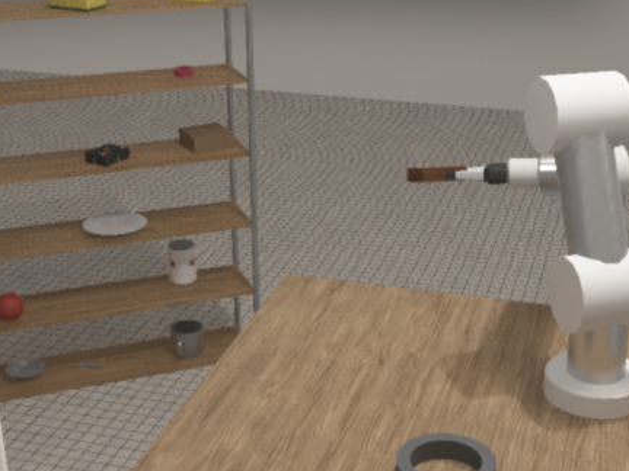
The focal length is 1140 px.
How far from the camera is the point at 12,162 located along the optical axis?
2.89 meters

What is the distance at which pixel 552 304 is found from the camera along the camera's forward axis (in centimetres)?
132.6

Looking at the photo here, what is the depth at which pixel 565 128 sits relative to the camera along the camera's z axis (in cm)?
126.9

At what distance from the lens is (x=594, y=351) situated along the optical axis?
51.04 inches
